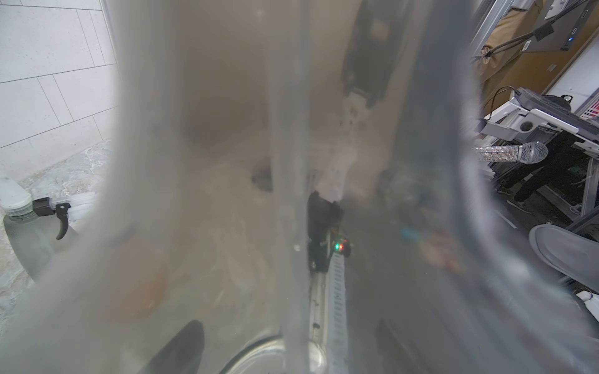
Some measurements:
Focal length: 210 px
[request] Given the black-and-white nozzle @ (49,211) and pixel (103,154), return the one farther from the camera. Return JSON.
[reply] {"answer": "pixel (103,154)"}
